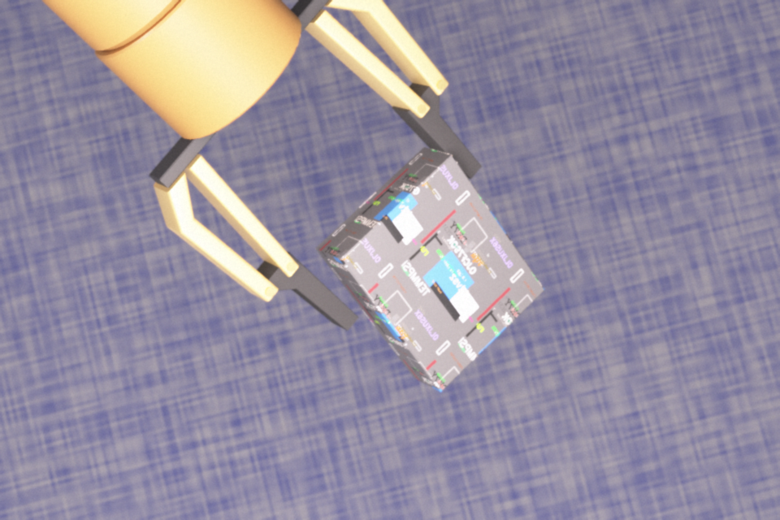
Operator: Figure out the depth difference between the surface at <711, 101> and the closer surface at <325, 242>
Robot: approximately 339 mm
Operator: Figure out the depth difference between the surface at <695, 465> and the closer surface at <331, 296>
Robot: approximately 320 mm
Operator: Figure out the depth difference between the surface at <166, 443> and the closer box seen at <431, 267>
Robot: approximately 305 mm
Operator: Figure out the depth difference between the surface at <241, 121> and the closer surface at <474, 230>
Robot: approximately 328 mm
Operator: Not the pixel distance, the real one: how far is the surface at <711, 101> from the box seen at <431, 267>?
Robot: approximately 408 mm
Operator: Tell me how far it is between the surface at <695, 465> and the surface at <331, 296>.
Robot: approximately 412 mm
